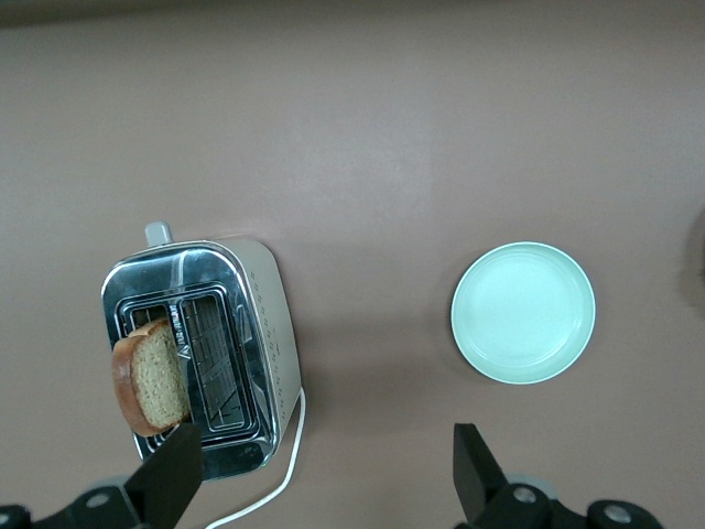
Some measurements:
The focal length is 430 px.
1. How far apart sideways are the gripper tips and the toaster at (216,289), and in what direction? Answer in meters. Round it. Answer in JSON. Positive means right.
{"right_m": -0.13}
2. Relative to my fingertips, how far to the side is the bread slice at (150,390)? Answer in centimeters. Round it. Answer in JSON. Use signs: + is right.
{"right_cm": -19}
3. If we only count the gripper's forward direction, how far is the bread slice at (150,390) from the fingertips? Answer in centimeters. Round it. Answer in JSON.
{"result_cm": 24}
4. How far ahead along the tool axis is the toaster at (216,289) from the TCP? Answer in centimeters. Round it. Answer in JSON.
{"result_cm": 26}
